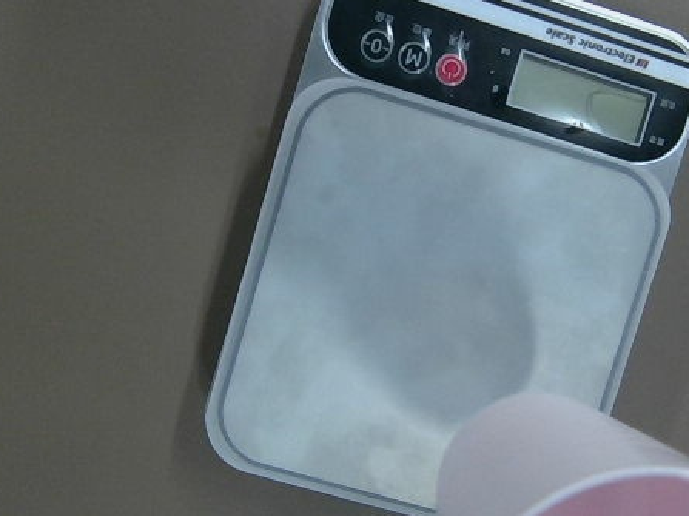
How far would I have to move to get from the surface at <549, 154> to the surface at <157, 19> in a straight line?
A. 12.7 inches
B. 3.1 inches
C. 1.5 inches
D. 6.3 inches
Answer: D. 6.3 inches
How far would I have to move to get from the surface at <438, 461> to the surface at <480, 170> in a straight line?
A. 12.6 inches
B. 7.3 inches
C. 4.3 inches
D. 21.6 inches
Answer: C. 4.3 inches
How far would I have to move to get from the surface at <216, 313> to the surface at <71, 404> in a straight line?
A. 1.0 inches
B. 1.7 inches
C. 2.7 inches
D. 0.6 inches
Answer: C. 2.7 inches
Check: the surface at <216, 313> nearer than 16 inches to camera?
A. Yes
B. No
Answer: A. Yes
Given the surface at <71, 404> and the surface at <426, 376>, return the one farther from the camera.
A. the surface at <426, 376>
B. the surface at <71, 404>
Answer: B. the surface at <71, 404>
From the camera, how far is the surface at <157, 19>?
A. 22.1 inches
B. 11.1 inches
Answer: B. 11.1 inches
